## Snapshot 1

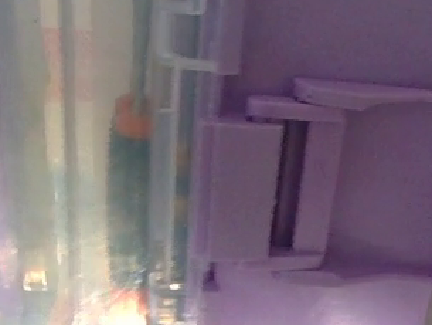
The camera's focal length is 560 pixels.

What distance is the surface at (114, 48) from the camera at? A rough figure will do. I'd estimate 4 in.
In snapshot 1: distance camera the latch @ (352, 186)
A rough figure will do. It's roughly 5 in from the lens.
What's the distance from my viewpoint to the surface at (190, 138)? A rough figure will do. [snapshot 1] The camera is 4 in from the surface at (190, 138).
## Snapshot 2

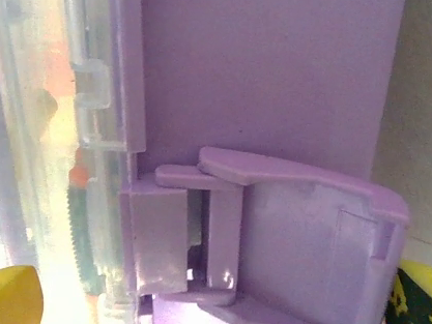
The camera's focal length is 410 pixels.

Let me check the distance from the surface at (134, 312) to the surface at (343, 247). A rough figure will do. 2 in
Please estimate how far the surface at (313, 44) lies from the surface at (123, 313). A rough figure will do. Around 3 in.
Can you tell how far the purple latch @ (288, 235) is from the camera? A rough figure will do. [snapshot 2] Roughly 3 in.
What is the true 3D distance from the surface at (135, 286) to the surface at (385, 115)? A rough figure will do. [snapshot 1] Roughly 3 in in a straight line.
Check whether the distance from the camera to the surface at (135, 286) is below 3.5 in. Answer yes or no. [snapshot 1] No
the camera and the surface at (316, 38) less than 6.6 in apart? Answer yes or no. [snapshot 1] Yes
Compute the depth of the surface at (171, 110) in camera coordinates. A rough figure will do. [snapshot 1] 4 in or so.
